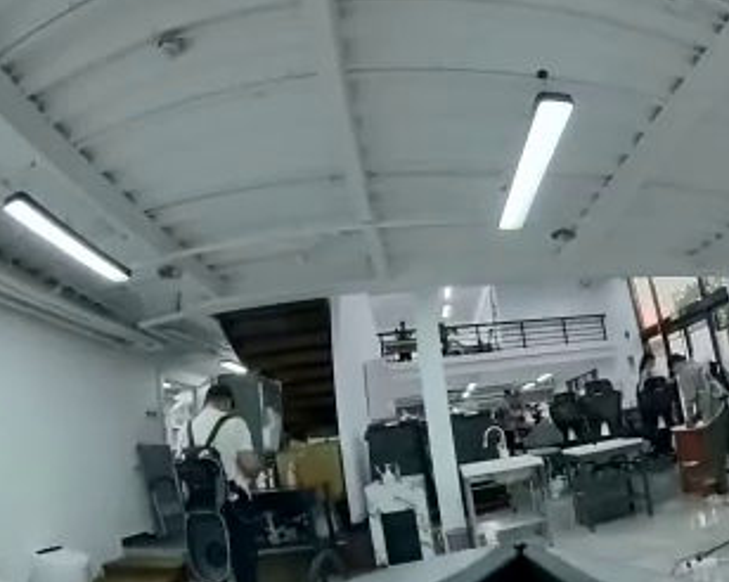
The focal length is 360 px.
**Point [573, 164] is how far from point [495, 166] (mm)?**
569

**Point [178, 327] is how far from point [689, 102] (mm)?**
5084

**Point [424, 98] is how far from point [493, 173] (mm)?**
806

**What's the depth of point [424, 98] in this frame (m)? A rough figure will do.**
2.00

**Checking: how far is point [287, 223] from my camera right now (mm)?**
3058

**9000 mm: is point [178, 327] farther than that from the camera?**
No

